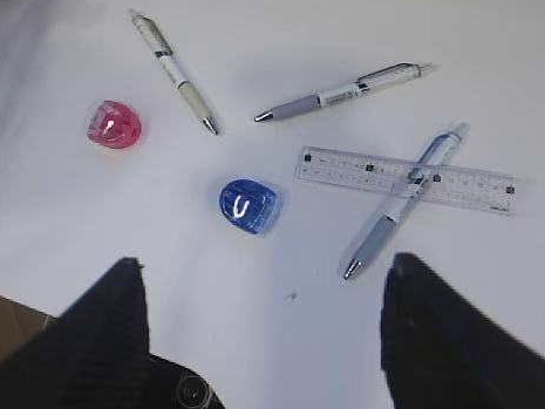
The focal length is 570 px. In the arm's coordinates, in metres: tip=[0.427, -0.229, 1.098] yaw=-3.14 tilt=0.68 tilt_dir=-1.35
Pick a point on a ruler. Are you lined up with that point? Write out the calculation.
Ruler: pixel (478, 190)
Where the gripper would land if lowered straight down: (327, 281)
Error right in the picture ≈ 0.113 m
Error up in the picture ≈ 0.064 m
Picture right, in the arm's axes = (cos(yaw), sin(yaw)) = (cos(-3.14), sin(-3.14)) = (-1.000, -0.002)
Picture up, in the arm's axes = (-sin(yaw), cos(yaw)) = (0.002, -1.000)
Move = error right * picture right + error up * picture up = 0.113 * (-1.000, -0.002) + 0.064 * (0.002, -1.000) = (-0.113, -0.064) m
Goal = tip + move = (0.427, -0.229) + (-0.113, -0.064) = (0.314, -0.293) m
Distance to move = sqrt((-0.113)^2 + (-0.064)^2) = 0.130 m
Lined up (within 0.02 m)? 0.130 >= 0.02, so no
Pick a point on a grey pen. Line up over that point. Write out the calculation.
Grey pen: pixel (444, 144)
Where the gripper would land if lowered straight down: (327, 281)
Error right in the picture ≈ 0.092 m
Error up in the picture ≈ 0.100 m
Picture right, in the arm's axes = (cos(yaw), sin(yaw)) = (cos(-3.14), sin(-3.14)) = (-1.000, -0.002)
Picture up, in the arm's axes = (-sin(yaw), cos(yaw)) = (0.002, -1.000)
Move = error right * picture right + error up * picture up = 0.092 * (-1.000, -0.002) + 0.100 * (0.002, -1.000) = (-0.092, -0.100) m
Goal = tip + move = (0.427, -0.229) + (-0.092, -0.100) = (0.335, -0.329) m
Distance to move = sqrt((-0.092)^2 + (-0.100)^2) = 0.136 m
Lined up before the move (within 0.02 m)? 0.136 >= 0.02, so no
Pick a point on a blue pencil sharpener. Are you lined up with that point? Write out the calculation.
Blue pencil sharpener: pixel (246, 202)
Where the gripper would land if lowered straight down: (327, 281)
Error right in the picture ≈ -0.058 m
Error up in the picture ≈ 0.059 m
Picture right, in the arm's axes = (cos(yaw), sin(yaw)) = (cos(-3.14), sin(-3.14)) = (-1.000, -0.002)
Picture up, in the arm's axes = (-sin(yaw), cos(yaw)) = (0.002, -1.000)
Move = error right * picture right + error up * picture up = -0.058 * (-1.000, -0.002) + 0.059 * (0.002, -1.000) = (0.058, -0.059) m
Goal = tip + move = (0.427, -0.229) + (0.058, -0.059) = (0.485, -0.288) m
Distance to move = sqrt(0.058^2 + (-0.059)^2) = 0.083 m
Lined up (within 0.02 m)? 0.083 >= 0.02, so no
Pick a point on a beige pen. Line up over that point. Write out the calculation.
Beige pen: pixel (148, 27)
Where the gripper would land if lowered straight down: (327, 281)
Error right in the picture ≈ -0.151 m
Error up in the picture ≈ 0.221 m
Picture right, in the arm's axes = (cos(yaw), sin(yaw)) = (cos(-3.14), sin(-3.14)) = (-1.000, -0.002)
Picture up, in the arm's axes = (-sin(yaw), cos(yaw)) = (0.002, -1.000)
Move = error right * picture right + error up * picture up = -0.151 * (-1.000, -0.002) + 0.221 * (0.002, -1.000) = (0.151, -0.221) m
Goal = tip + move = (0.427, -0.229) + (0.151, -0.221) = (0.578, -0.450) m
Distance to move = sqrt(0.151^2 + (-0.221)^2) = 0.268 m
Lined up before the move (within 0.02 m)? 0.268 >= 0.02, so no
